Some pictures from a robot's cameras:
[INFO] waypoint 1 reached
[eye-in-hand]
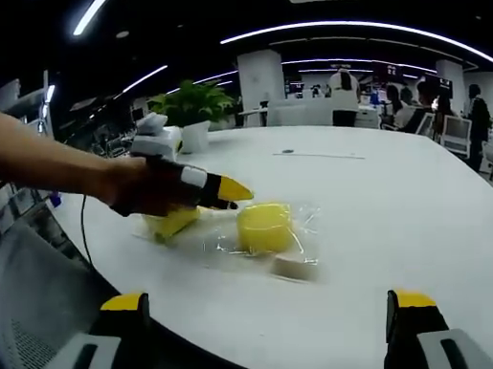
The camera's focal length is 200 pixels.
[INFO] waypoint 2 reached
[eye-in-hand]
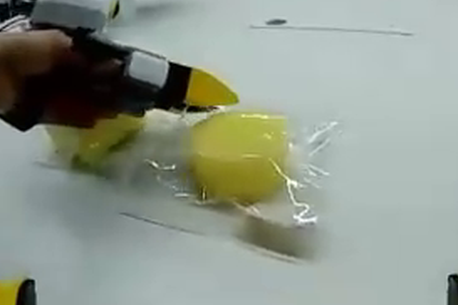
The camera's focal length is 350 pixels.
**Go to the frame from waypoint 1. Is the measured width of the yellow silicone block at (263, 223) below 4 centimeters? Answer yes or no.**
no

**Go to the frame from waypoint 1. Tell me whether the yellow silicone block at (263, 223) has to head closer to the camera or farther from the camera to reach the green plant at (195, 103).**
farther

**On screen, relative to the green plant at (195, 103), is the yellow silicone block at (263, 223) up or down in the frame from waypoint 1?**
down

